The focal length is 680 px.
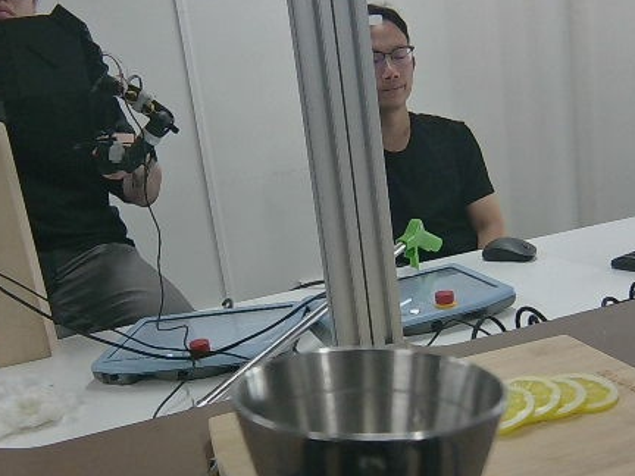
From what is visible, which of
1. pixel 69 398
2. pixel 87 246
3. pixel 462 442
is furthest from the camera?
pixel 87 246

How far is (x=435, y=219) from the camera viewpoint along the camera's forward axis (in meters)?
1.76

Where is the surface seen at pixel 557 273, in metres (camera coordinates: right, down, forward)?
(0.426, 0.064, 1.213)

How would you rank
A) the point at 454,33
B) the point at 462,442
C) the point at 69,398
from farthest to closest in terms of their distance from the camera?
the point at 454,33 → the point at 69,398 → the point at 462,442

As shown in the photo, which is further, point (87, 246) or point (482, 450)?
point (87, 246)

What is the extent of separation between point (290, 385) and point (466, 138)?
5.715 ft

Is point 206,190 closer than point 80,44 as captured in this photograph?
No

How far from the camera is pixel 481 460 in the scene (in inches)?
4.68

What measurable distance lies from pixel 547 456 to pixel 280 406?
0.33 metres

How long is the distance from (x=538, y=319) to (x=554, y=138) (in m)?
2.05

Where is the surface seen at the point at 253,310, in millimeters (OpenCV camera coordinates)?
(-107, 121, 1134)

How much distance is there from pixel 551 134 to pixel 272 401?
271.1cm

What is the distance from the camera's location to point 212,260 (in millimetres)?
2548

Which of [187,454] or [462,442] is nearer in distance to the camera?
[462,442]

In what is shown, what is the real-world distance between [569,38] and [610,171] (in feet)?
1.64

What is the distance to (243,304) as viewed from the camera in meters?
1.25

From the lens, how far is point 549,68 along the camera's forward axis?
8.564ft

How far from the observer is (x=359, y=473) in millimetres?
110

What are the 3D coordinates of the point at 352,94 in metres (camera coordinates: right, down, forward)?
(0.029, -0.120, 0.582)

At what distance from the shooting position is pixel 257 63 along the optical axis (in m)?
2.49

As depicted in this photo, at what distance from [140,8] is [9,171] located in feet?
4.61

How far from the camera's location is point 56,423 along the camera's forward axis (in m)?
0.88

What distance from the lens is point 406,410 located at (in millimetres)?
150
